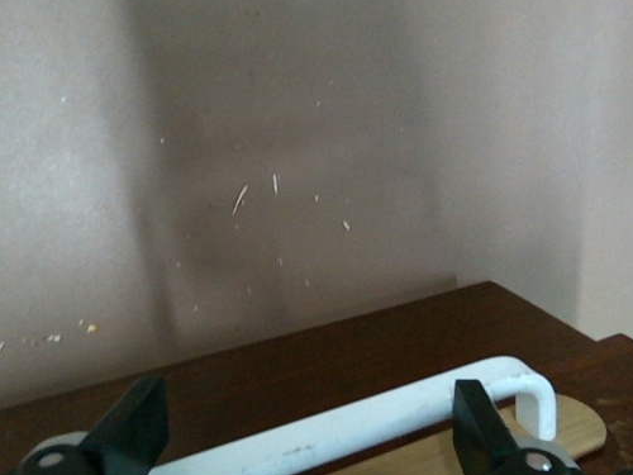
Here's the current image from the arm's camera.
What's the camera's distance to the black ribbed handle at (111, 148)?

I can't tell, because I don't see any black ribbed handle.

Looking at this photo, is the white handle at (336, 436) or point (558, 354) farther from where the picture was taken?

point (558, 354)

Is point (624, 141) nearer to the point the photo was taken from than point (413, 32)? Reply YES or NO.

NO

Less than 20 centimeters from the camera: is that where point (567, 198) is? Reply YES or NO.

NO

